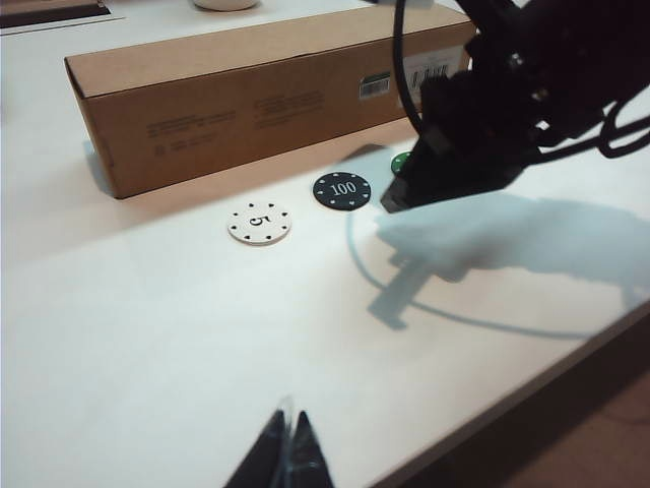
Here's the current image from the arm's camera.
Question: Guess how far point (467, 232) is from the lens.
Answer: about 28.2 cm

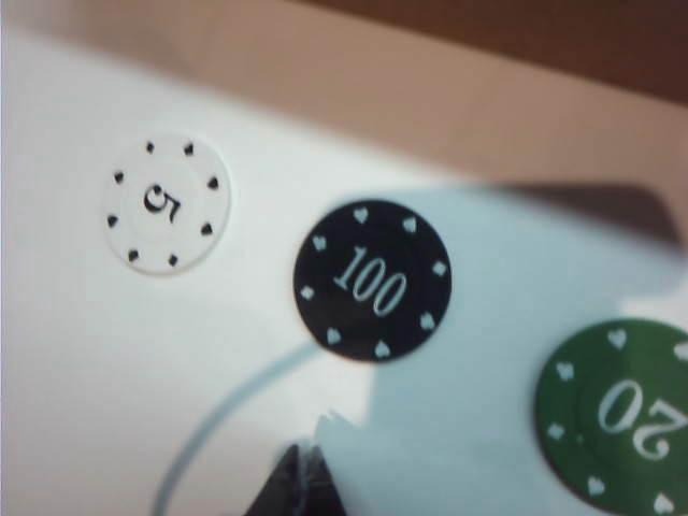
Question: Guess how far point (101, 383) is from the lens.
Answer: about 13.5 cm

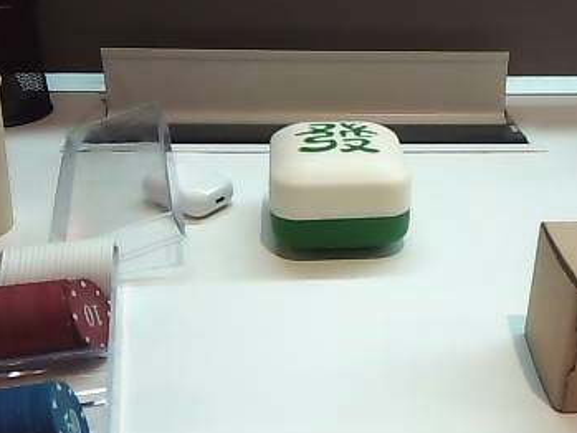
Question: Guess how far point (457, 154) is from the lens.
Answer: about 60.7 cm

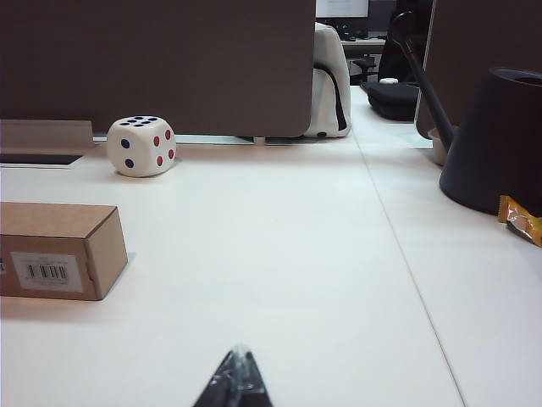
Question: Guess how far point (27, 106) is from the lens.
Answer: about 75.1 cm

